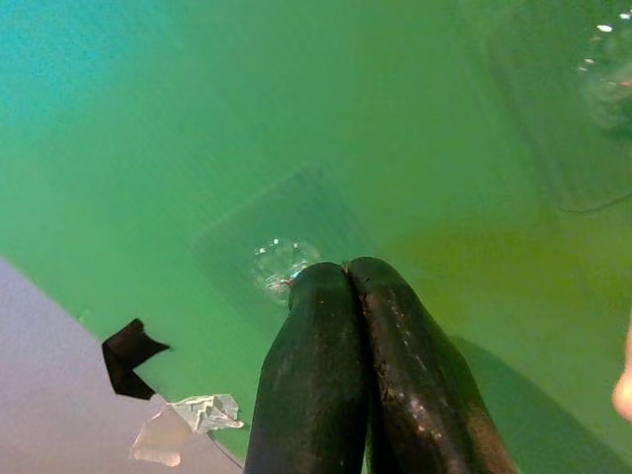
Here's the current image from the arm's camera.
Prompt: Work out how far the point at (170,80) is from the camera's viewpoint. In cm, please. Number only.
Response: 10.8

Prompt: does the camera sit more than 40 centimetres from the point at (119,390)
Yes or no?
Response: No

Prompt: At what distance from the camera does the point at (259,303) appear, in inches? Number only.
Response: 5.6

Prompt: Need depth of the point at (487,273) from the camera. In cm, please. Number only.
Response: 12.2

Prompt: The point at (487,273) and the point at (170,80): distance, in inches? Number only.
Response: 4.2

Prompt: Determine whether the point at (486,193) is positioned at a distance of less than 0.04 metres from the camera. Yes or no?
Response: No

